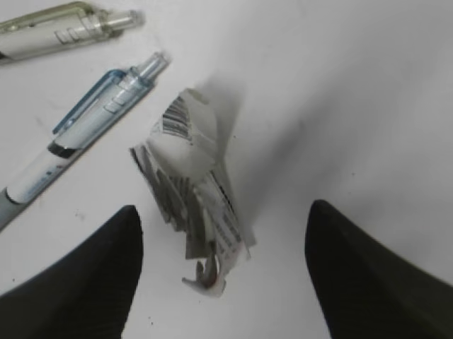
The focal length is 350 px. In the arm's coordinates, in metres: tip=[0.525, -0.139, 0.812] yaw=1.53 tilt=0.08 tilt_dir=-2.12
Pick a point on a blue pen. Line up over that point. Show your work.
Blue pen: pixel (120, 90)
Spot straight below the gripper: (229, 180)
Offset right in the picture ≈ -0.043 m
Offset up in the picture ≈ 0.040 m
Picture right, in the arm's axes = (cos(yaw), sin(yaw)) = (cos(1.53), sin(1.53)) = (0.041, 0.999)
Picture up, in the arm's axes = (-sin(yaw), cos(yaw)) = (-0.999, 0.041)
Move = offset right * picture right + offset up * picture up = -0.043 * (0.041, 0.999) + 0.040 * (-0.999, 0.041) = (-0.042, -0.041) m
Goal = tip + move = (0.525, -0.139) + (-0.042, -0.041) = (0.483, -0.180) m
Distance to move = sqrt((-0.042)^2 + (-0.041)^2) = 0.059 m
Already lined up (within 0.02 m)? 0.059 >= 0.02, so no
